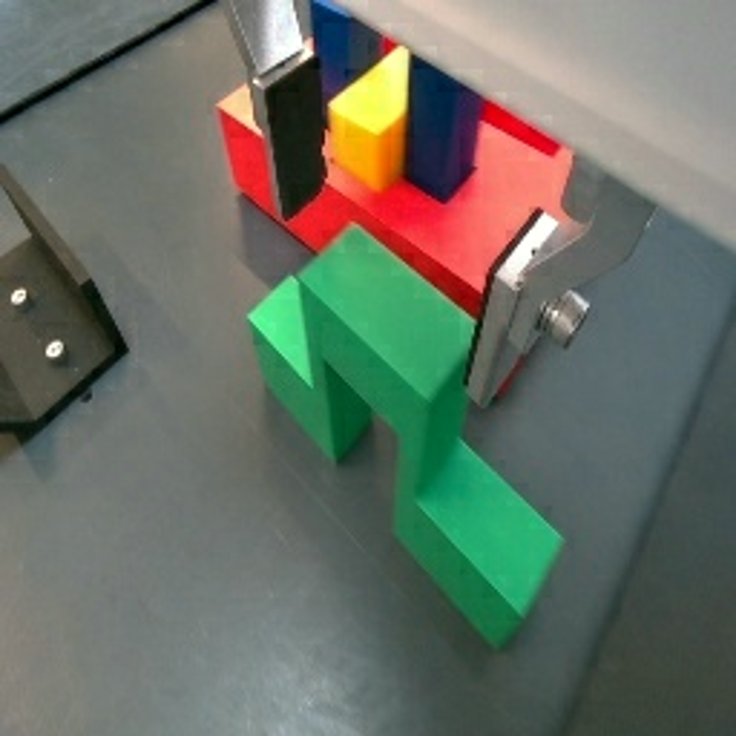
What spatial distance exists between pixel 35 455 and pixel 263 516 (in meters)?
0.134

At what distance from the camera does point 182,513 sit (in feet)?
0.753

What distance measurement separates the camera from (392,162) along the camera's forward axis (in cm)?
25.1

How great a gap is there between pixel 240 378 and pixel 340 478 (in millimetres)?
79

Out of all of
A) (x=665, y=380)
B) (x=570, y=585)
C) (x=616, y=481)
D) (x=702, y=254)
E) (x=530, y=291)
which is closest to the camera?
(x=530, y=291)

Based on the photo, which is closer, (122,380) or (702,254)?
(122,380)

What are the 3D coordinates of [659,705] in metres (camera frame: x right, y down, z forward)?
(0.109, 0.093, 0.162)

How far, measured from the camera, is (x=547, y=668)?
7.61 inches

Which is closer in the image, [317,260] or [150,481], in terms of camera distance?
[317,260]

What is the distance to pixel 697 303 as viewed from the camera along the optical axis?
284mm

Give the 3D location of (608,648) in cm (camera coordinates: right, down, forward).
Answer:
(10.3, 8.8, 18.5)

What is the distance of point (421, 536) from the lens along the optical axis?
196mm

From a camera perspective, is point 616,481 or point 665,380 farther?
point 665,380

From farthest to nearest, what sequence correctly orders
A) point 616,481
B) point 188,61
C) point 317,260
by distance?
point 188,61 → point 616,481 → point 317,260

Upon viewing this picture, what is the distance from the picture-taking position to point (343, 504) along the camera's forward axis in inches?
9.05

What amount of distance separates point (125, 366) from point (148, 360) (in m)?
0.014

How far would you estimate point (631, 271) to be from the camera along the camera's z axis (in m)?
0.297

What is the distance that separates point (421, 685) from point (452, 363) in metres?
0.114

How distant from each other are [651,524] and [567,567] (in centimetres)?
4.7

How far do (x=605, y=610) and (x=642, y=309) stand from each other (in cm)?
15.2

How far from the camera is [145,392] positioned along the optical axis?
0.867ft

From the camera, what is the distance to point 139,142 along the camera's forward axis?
0.381m

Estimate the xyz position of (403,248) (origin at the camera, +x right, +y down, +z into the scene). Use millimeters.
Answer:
(24, -48, 243)
